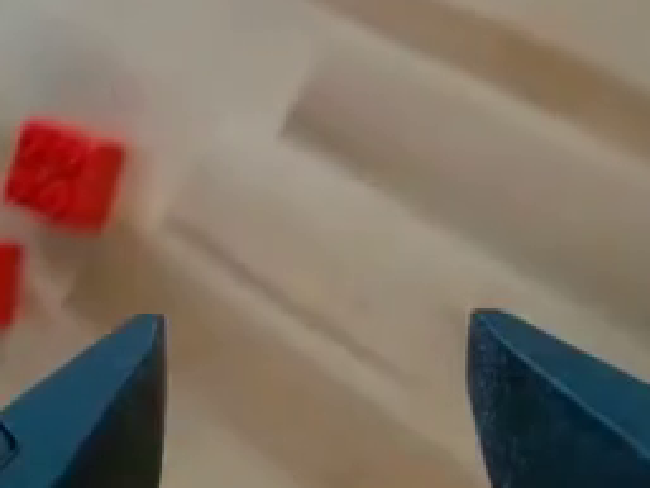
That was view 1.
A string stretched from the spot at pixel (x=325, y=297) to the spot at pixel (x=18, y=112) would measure 0.137 meters.
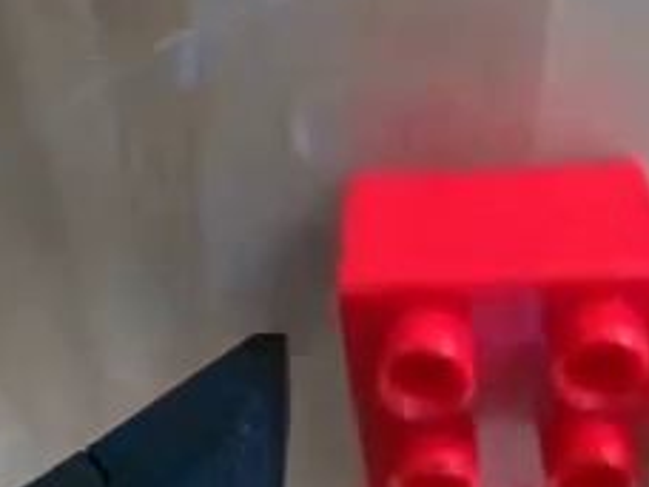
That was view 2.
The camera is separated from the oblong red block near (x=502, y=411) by 0.095 meters.
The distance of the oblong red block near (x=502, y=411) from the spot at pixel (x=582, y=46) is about 0.038 meters.
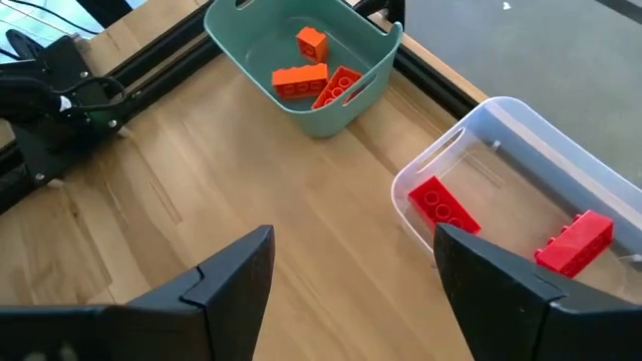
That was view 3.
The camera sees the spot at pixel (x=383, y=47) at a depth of 0.351 meters.
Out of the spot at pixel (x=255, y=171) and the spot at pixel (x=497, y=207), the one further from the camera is the spot at pixel (x=255, y=171).
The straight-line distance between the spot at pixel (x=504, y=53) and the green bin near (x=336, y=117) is 1.294 meters.
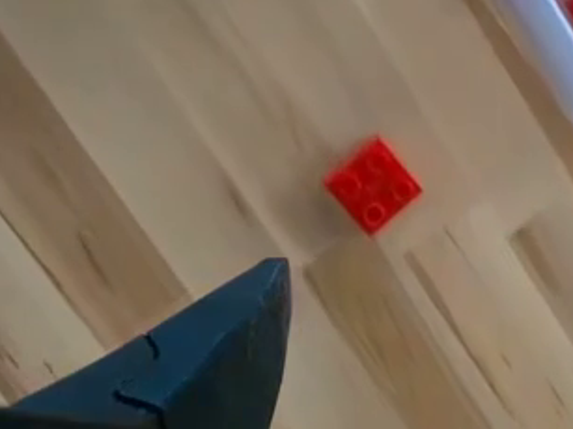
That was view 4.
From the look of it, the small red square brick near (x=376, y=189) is 0.263 meters from the camera.
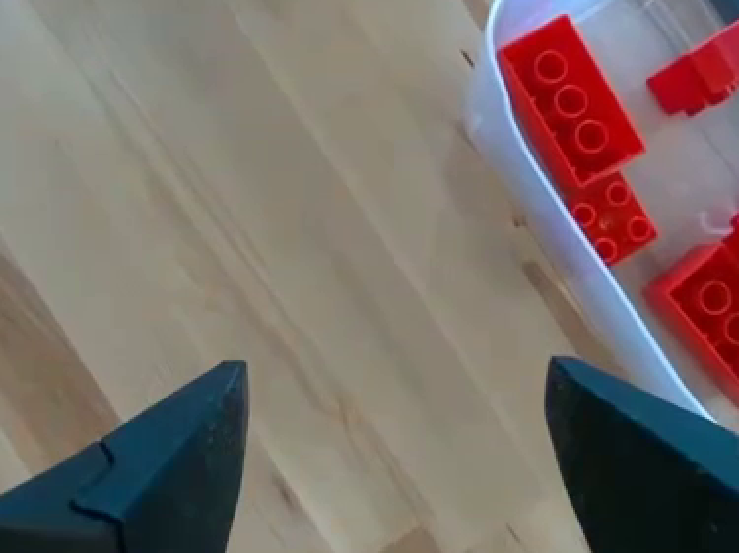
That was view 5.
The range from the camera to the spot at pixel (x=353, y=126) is 0.273 meters.
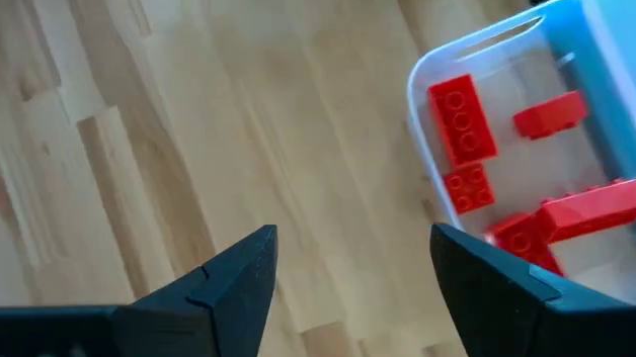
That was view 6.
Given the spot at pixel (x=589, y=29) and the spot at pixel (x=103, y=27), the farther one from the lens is the spot at pixel (x=103, y=27).
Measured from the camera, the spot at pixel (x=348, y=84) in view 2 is 0.094 meters away.
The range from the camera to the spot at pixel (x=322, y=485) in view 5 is 0.267 meters.
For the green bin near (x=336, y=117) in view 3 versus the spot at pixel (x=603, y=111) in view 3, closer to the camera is the green bin near (x=336, y=117) in view 3.
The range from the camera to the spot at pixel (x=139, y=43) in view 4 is 0.268 meters.
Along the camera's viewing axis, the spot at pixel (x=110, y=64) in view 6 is 0.302 meters out.
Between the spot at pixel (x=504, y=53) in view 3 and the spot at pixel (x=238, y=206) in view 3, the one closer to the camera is the spot at pixel (x=238, y=206) in view 3.
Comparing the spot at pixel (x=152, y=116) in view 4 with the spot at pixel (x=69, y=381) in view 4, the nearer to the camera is the spot at pixel (x=69, y=381) in view 4.
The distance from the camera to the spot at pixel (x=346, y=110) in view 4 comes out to 0.272 meters.
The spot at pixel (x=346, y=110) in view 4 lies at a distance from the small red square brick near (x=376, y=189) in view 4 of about 0.039 meters.
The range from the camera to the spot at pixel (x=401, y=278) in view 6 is 0.264 meters.
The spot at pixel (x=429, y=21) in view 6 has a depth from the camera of 0.265 meters.
